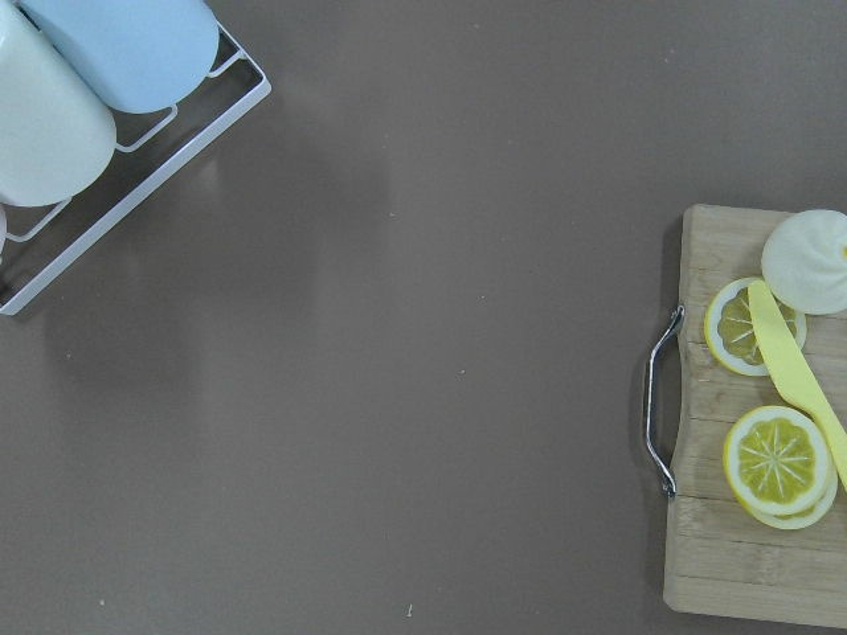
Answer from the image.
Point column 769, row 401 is 16 millimeters above the table.
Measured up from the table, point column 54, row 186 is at 89 millimeters.
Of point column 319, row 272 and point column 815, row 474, point column 319, row 272 is lower.
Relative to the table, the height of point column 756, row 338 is 19 millimeters.
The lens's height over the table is 379 millimeters.
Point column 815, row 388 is 25 millimeters above the table.
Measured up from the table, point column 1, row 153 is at 118 millimeters.
